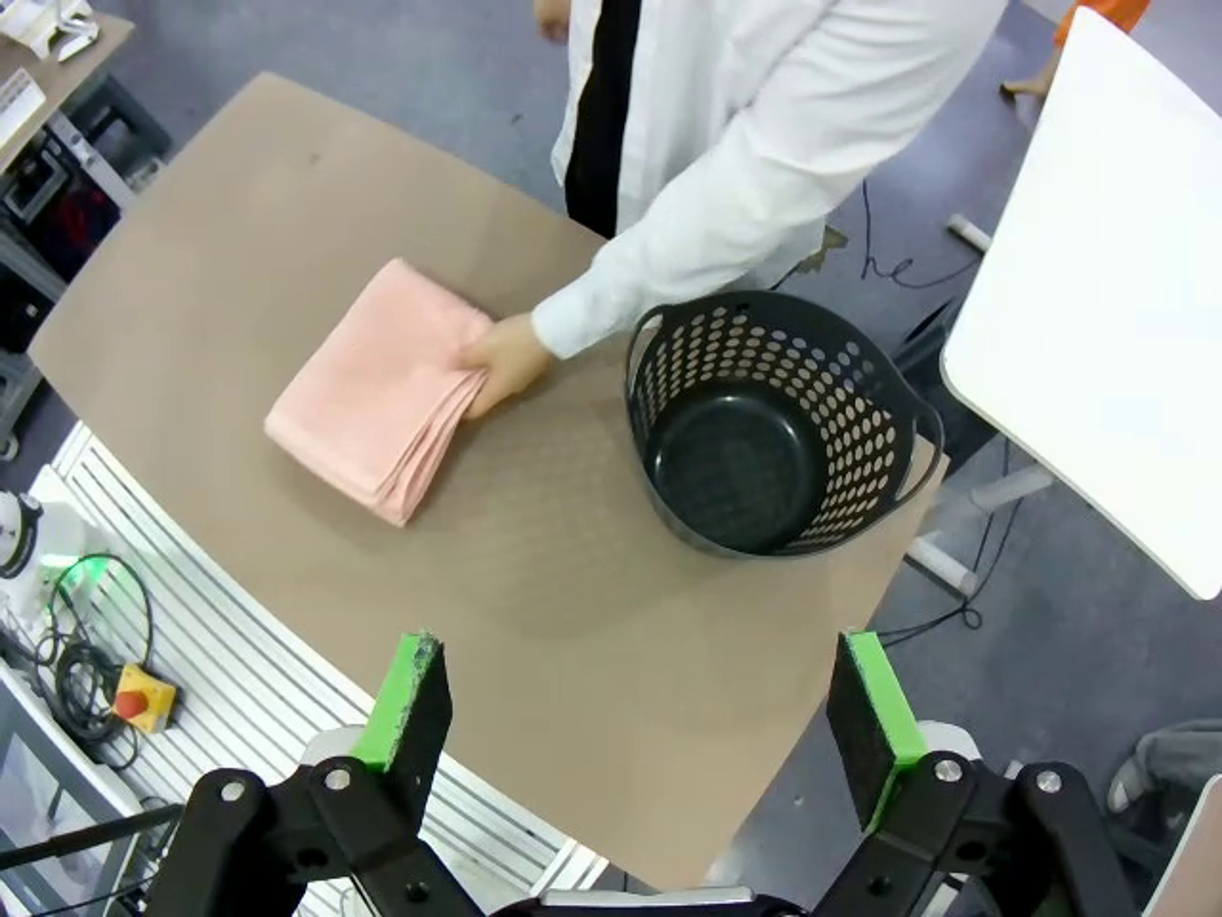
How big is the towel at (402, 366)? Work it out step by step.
True span ~ 25.0 cm
Endpoints: (328, 482), (451, 292)
Apparent span = sqrt((451 - 328)**2 + (482 - 292)**2) = 226 px
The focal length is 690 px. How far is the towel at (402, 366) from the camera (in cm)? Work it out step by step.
Distance = focal length * true span / apparent span = 690 * 25.0 / 226 = 76.3 cm
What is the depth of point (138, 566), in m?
0.855
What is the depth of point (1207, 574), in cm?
74.1
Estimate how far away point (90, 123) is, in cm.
174.7
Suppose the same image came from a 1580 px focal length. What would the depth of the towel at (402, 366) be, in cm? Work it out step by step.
Distance = focal length * true span / apparent span = 1580 * 25.0 / 226 = 174.8 cm
